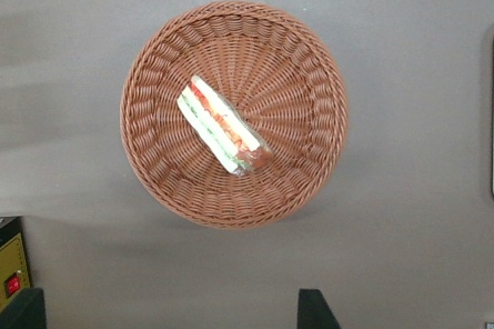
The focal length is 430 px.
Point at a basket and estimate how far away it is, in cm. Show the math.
Pixel: (154, 163)
Opposite edges: (120, 115), (348, 115)
Size in pixels = 348 - 120 = 228 px
Real size ≈ 29.1 cm
Distance = focal length * real size / size in pixels = 430 * 29.1 / 228 = 54.9 cm
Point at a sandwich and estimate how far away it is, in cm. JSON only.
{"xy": [222, 125], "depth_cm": 51.2}
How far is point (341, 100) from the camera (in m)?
0.537
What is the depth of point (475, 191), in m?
0.607
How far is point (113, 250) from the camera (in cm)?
65.6
